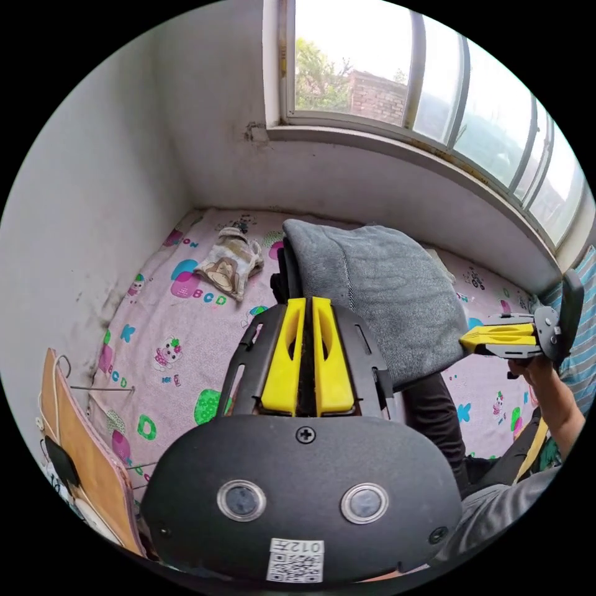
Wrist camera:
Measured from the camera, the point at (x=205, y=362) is 48.4 centimeters away.
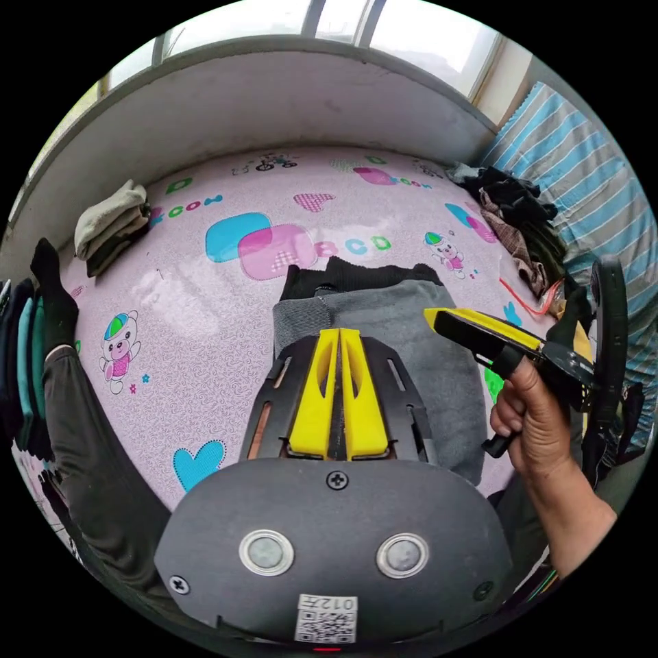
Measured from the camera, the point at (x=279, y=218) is 33.3 centimeters away.
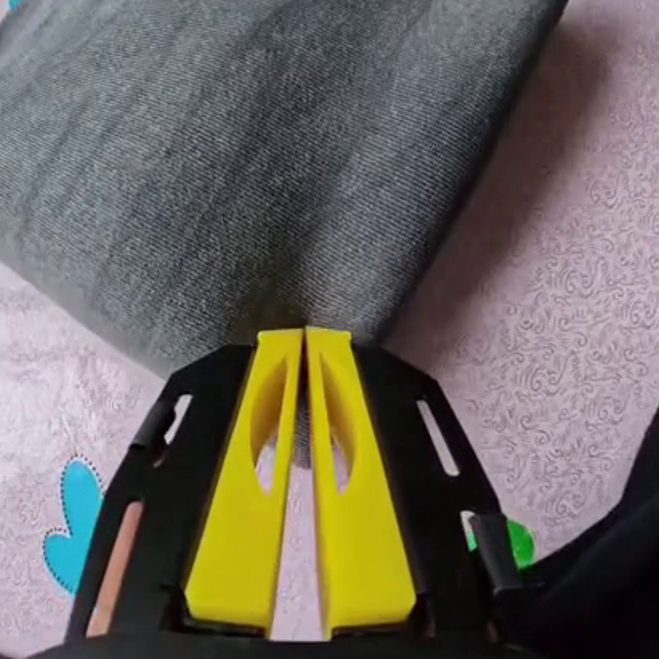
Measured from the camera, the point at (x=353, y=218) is 15.4 centimeters away.
